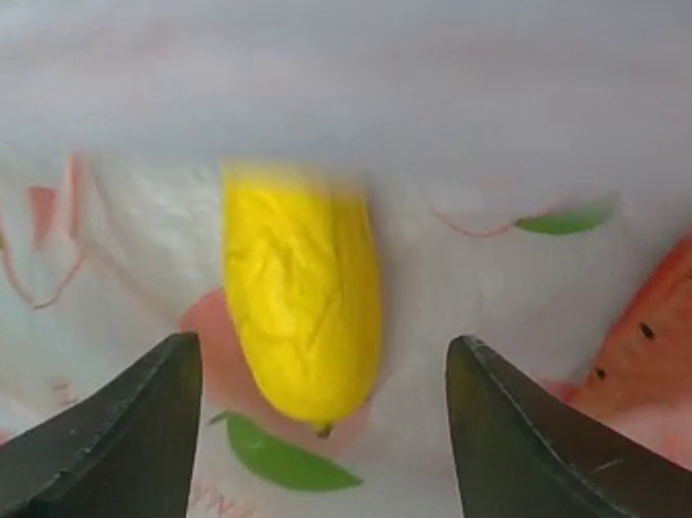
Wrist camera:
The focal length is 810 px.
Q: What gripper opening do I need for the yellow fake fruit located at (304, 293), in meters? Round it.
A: approximately 0.05m
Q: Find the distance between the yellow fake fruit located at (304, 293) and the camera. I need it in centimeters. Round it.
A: approximately 24cm
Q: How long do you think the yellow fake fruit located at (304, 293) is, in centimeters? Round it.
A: approximately 8cm
